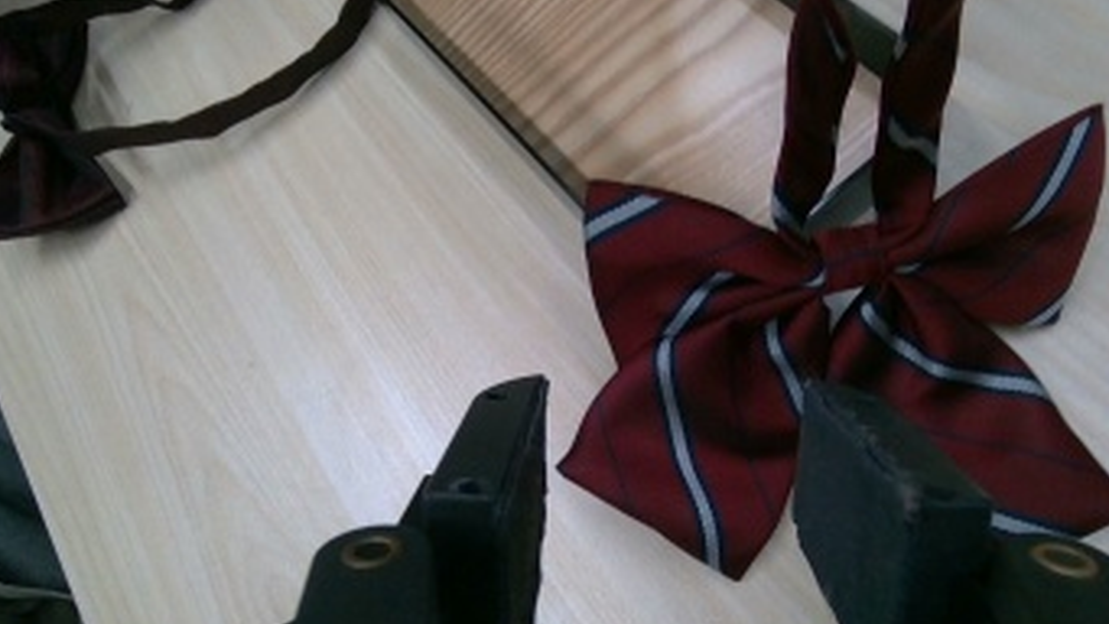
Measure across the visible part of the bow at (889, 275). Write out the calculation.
True size ≈ 12.4 cm
Endpoints: (596, 298), (1076, 261)
Apparent size = √((1076 - 596)² + (298 - 261)²) = 481 px
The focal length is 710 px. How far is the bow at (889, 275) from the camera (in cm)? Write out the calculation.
Distance from the camera = focal length × true size / apparent size = 710 × 12.4 / 481 = 18.3 cm
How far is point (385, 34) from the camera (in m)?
0.282
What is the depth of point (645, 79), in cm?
23.8
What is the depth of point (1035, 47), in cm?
21.7
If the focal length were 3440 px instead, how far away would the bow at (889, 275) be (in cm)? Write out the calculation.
Distance from the camera = focal length × true size / apparent size = 3440 × 12.4 / 481 = 88.7 cm
